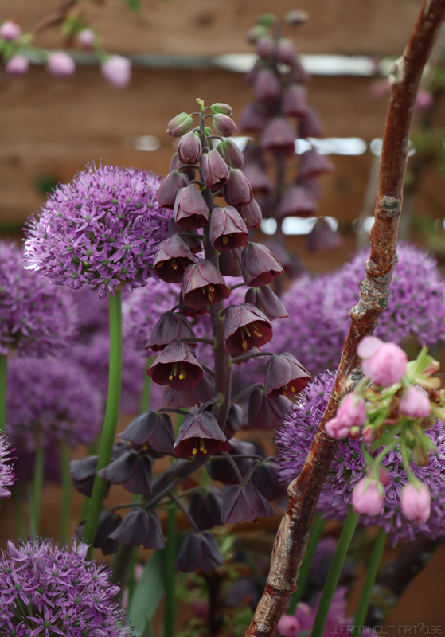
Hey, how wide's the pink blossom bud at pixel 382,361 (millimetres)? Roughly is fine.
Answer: Around 26 millimetres.
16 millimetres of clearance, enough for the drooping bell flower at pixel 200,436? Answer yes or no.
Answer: No.
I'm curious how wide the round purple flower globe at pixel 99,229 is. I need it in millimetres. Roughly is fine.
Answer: Around 88 millimetres.
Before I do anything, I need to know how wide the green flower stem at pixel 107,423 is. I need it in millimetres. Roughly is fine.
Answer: Around 8 millimetres.
